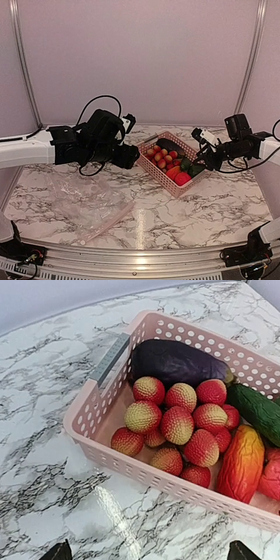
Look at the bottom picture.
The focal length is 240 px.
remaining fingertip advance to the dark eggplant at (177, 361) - 22.9 centimeters
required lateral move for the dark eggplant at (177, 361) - right
